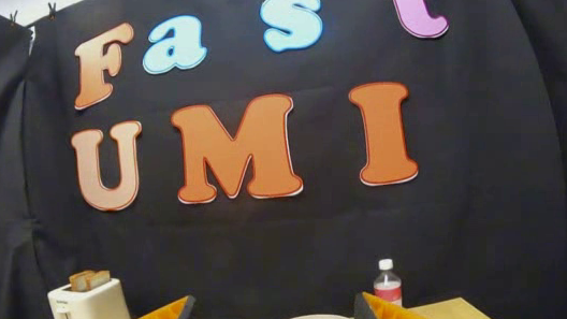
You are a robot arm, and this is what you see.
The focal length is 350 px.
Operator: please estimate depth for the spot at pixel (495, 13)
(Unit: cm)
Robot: About 83.9 centimetres from the camera.
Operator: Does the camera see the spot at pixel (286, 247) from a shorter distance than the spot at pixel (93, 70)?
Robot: yes
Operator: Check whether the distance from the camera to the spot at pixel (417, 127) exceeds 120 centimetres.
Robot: no
